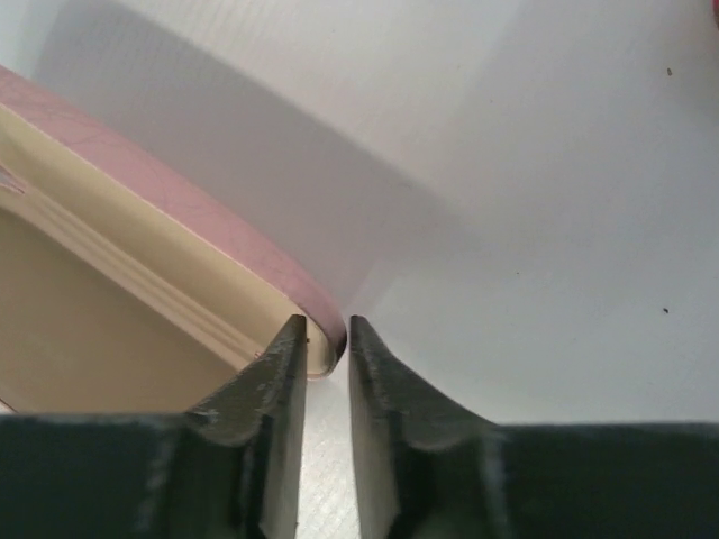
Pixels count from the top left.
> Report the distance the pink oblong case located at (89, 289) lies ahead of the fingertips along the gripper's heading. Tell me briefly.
Roughly 2.3 centimeters.
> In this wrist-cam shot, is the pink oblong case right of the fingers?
nope
